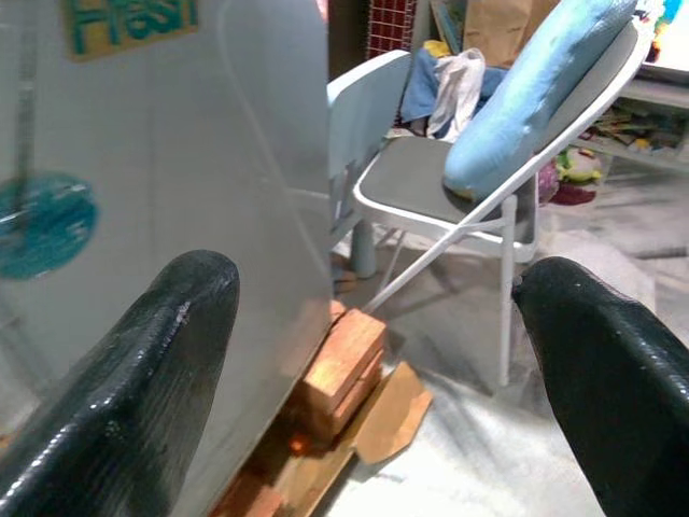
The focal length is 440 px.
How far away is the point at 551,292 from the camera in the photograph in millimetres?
88

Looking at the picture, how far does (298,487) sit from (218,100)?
70.4cm

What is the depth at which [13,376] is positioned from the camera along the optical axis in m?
0.285

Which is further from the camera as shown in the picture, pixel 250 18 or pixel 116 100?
pixel 250 18

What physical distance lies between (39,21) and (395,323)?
38.35 inches

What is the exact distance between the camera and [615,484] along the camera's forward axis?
7.2 cm

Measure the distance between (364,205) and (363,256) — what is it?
362 mm

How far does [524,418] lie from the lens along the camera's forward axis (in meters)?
0.921

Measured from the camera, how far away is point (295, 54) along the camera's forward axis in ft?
1.524

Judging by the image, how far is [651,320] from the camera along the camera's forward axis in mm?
70

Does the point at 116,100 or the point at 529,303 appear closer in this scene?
the point at 529,303

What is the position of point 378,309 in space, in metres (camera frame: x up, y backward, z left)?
(-0.143, -1.141, -0.087)

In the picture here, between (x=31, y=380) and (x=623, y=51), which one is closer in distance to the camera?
(x=31, y=380)

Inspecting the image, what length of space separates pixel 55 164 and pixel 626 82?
2.197 feet

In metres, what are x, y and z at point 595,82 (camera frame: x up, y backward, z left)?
(0.257, -0.638, -0.372)

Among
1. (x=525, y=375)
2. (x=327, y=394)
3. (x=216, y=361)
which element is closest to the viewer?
(x=216, y=361)

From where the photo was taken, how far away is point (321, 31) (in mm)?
503

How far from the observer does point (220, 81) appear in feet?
1.199

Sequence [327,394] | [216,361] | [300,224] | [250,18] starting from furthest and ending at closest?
[327,394], [300,224], [250,18], [216,361]

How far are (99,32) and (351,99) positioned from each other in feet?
1.791

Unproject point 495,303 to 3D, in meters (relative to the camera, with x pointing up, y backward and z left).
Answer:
(-0.130, -1.172, -0.407)

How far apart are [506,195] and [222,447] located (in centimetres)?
56.9

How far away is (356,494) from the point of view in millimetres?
799
